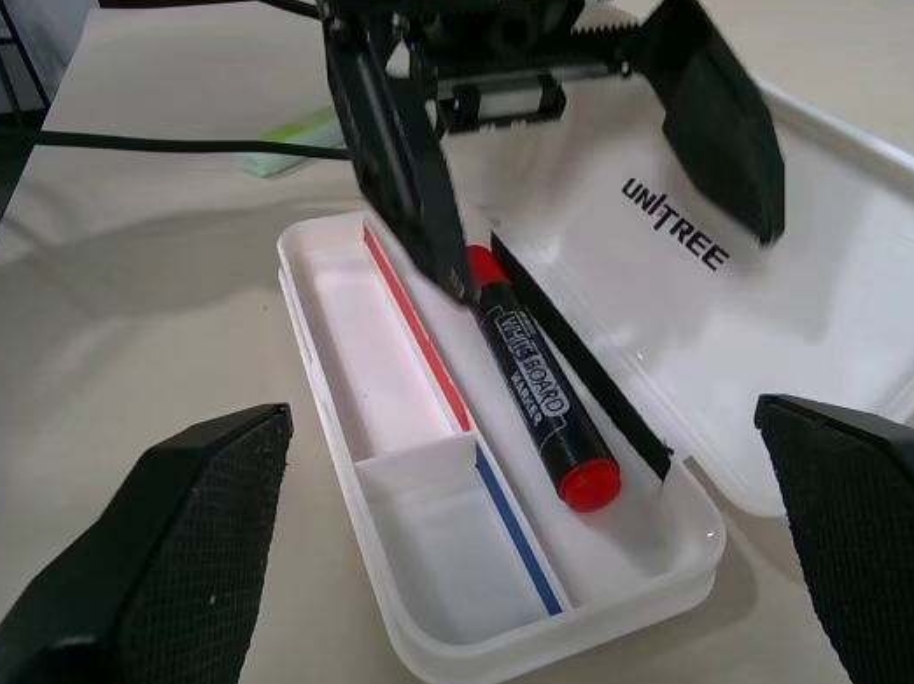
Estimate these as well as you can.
Question: Teleop here, how wide is the bright red cap at [592, 487] so I can set the jaws (cm)? Just the number.
Answer: 1.5

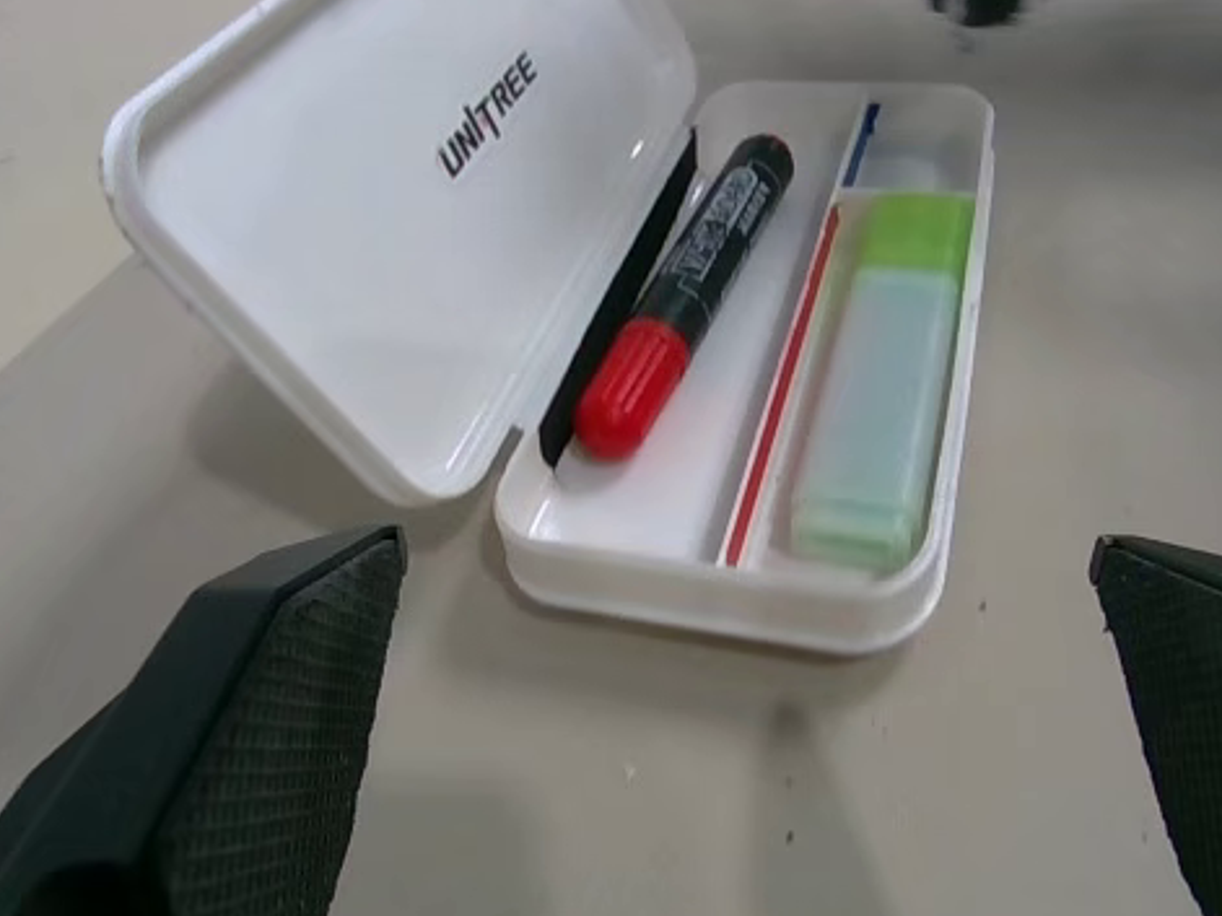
Question: Teleop here, how wide is the red marker so I can set the jaws (cm)? Just the number.
Answer: 1.6

